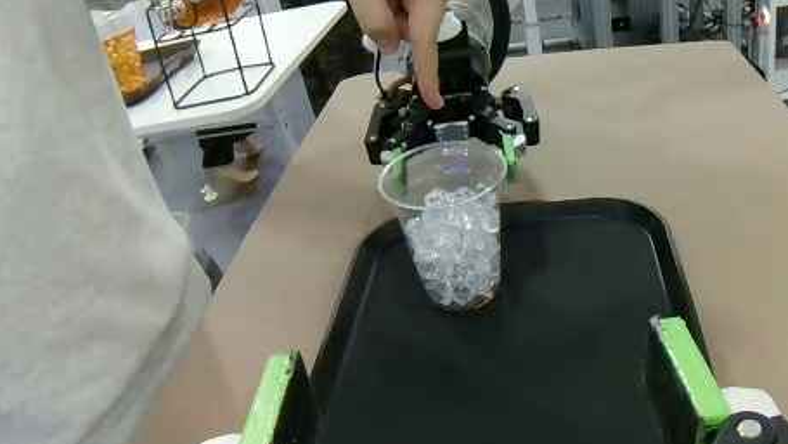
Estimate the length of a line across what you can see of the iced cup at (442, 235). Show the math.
Real span ≈ 12.6 cm
Edge pixels: (442, 143), (442, 307)
Span in pixels = 307 − 143 = 164 px
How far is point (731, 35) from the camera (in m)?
2.310
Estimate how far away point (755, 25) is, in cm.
235.1
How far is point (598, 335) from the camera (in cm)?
42.2
